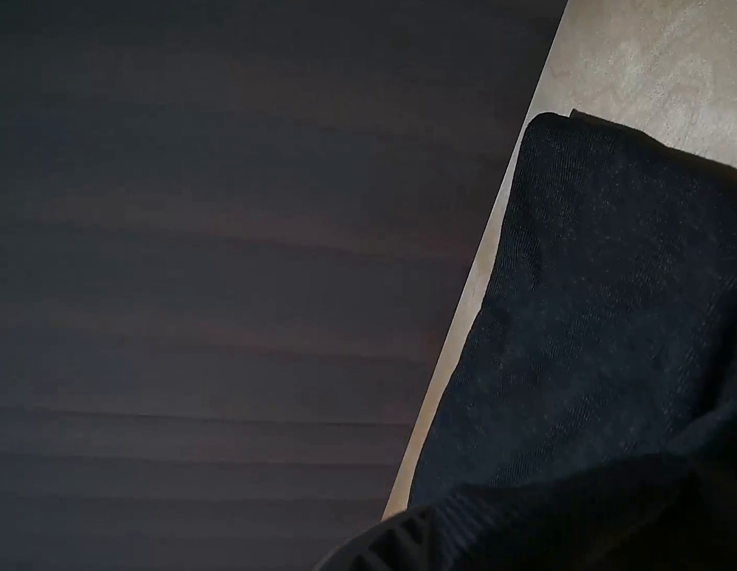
Looking at this photo, is the spot at pixel (114, 54) or the spot at pixel (593, 80) farther from where the picture was taken?
spot at pixel (114, 54)

Is the spot at pixel (290, 427) nearer than 56 cm to the camera or not?
No

Is the spot at pixel (188, 15) in excess of 53 cm from the lens?
Yes

Between the spot at pixel (114, 54) and the spot at pixel (593, 80), what's the distance (centimeters)?
71.3

The spot at pixel (576, 326) — depth (centimeters)?
23.4

The spot at pixel (290, 427) is how far from the spot at pixel (25, 100) (centimeters)?
84.3

what is distance between the spot at pixel (188, 15) and the spot at pixel (723, 289)
Give it in centimeters.
77.8

For this image, is the spot at pixel (723, 289) less than 30 cm away from the camera?
Yes

